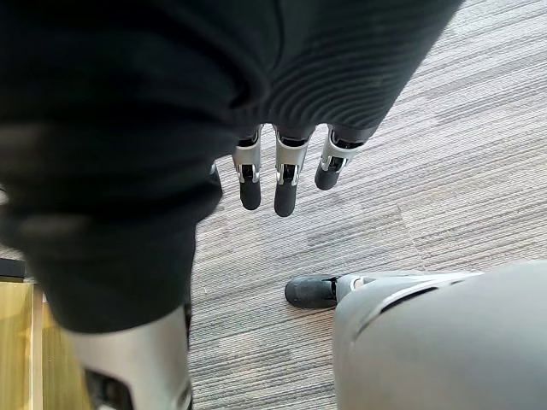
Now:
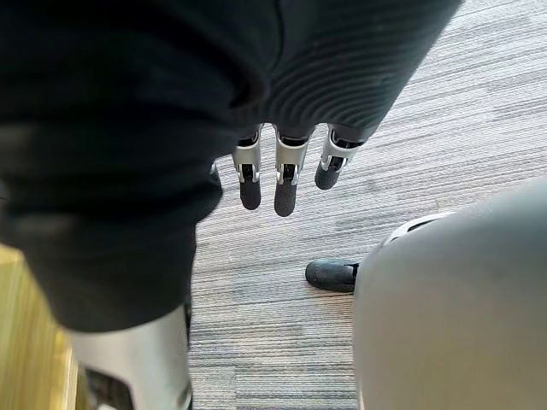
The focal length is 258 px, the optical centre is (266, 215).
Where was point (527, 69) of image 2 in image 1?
[460, 75]
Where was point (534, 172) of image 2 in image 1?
[480, 169]
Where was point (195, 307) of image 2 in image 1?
hidden
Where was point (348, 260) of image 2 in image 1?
[325, 275]
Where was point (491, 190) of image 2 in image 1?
[444, 190]
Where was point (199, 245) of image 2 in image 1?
hidden
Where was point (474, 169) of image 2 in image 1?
[427, 172]
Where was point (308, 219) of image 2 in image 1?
[279, 238]
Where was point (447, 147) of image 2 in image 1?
[400, 154]
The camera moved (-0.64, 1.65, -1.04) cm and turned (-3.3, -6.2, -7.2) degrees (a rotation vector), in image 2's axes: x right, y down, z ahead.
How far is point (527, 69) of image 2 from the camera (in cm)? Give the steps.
Same point in image 1: (460, 75)
Lens distortion: too large to triangulate
Depth ~ 51.2 cm
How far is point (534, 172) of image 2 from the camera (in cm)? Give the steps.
Same point in image 1: (480, 169)
Lens distortion: small
Corrected for the turn = (480, 169) rotated by (3.3, 6.2, 7.2) degrees = (540, 180)
Parallax in y = 180 - 172 = 8 px, too small to triangulate
Depth ~ 46.8 cm
